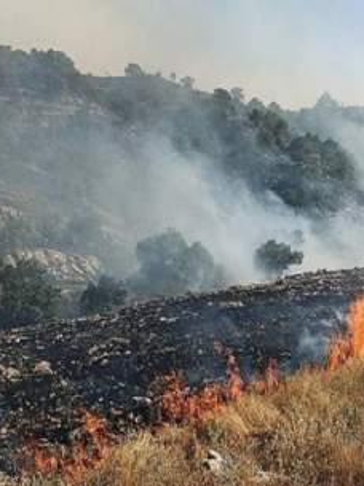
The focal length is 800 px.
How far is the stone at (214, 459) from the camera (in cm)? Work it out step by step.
Edge pixels: (203, 459), (224, 468)
Actual size ≈ 21.9 cm
Apparent size = √((224 − 203)² + (468 − 459)²) = 23 px
Depth = focal length × actual size ÷ apparent size = 800 × 21.9 ÷ 23 = 761.7 cm
